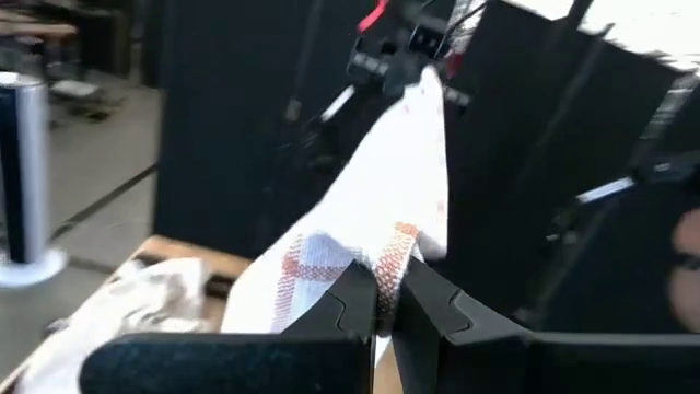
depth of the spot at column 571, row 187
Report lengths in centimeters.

141 centimeters

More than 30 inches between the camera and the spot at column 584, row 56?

yes

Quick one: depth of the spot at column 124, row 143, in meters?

3.36 meters

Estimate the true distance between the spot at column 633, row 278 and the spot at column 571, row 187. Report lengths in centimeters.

44 centimeters

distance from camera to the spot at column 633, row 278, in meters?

1.40 meters

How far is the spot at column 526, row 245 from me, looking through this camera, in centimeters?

151 centimeters

